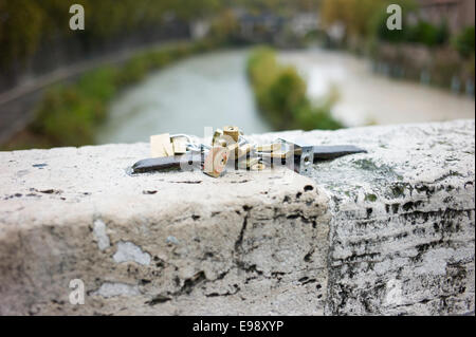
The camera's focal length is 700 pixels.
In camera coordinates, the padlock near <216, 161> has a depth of 39 inches.
